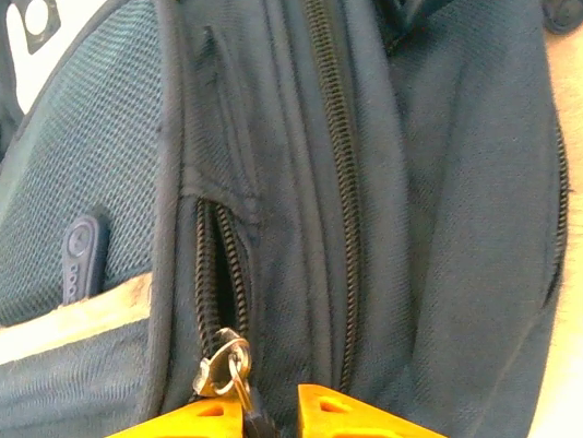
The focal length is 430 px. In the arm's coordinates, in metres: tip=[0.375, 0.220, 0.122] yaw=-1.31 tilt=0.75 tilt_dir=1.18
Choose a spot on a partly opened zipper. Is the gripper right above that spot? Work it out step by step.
Partly opened zipper: at (219, 265)
Going straight down, the gripper lands at: (314, 387)
Gap right in the picture ≈ -0.009 m
Gap up in the picture ≈ 0.031 m
Picture right, in the arm's axes = (cos(yaw), sin(yaw)) = (cos(-1.31), sin(-1.31)) = (0.258, -0.966)
Picture up, in the arm's axes = (-sin(yaw), cos(yaw)) = (0.966, 0.258)
Move = gap right × picture right + gap up × picture up = -0.009 × (0.258, -0.966) + 0.031 × (0.966, 0.258) = (0.028, 0.017) m
Goal = tip + move = (0.375, 0.220) + (0.028, 0.017) = (0.403, 0.237) m
Distance to move = √(0.028² + 0.017²) = 0.033 m
Lined up (within 0.02 m)? 0.033 ≥ 0.02, so no
